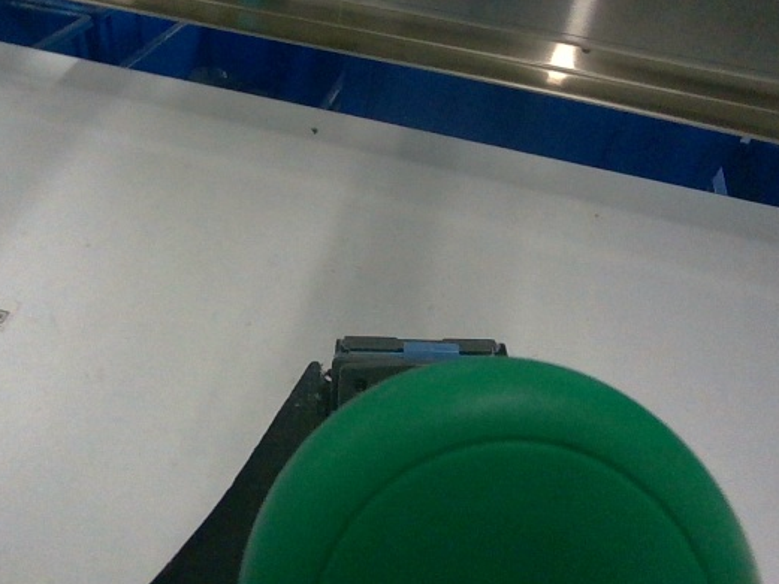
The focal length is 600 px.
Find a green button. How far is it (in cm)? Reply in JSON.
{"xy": [501, 492], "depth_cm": 6.0}
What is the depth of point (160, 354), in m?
0.325
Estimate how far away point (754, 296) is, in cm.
36.2
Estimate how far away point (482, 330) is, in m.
0.340
